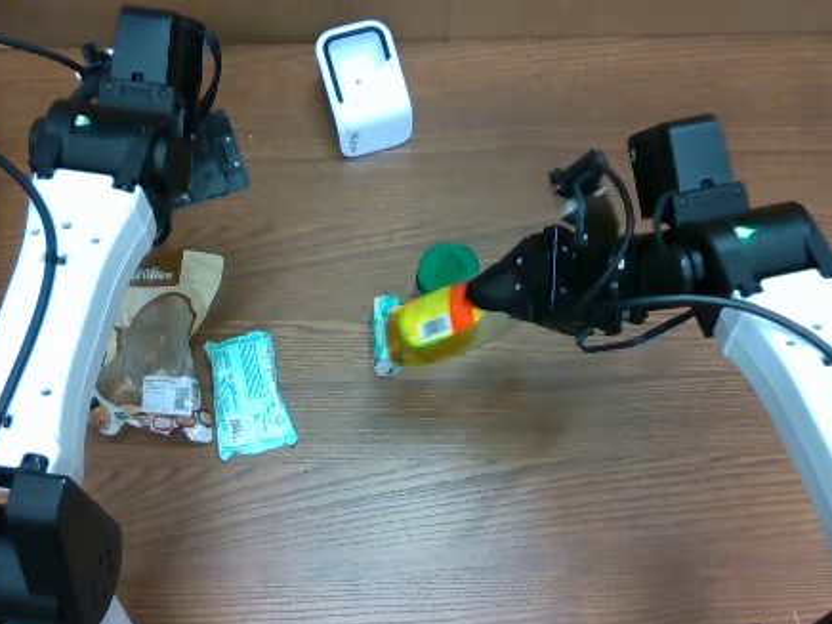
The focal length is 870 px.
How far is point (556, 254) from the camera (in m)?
0.637
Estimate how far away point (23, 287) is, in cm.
47.4
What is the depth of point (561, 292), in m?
0.637
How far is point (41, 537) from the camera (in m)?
0.424
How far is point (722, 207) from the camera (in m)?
0.574
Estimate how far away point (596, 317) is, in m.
0.661
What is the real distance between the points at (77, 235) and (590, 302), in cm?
36.4
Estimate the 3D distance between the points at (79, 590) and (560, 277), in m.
0.386
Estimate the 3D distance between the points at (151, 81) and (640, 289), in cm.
36.2
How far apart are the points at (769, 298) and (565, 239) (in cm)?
18.5
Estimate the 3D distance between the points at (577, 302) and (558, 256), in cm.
3.9
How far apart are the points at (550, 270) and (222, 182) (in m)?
0.273
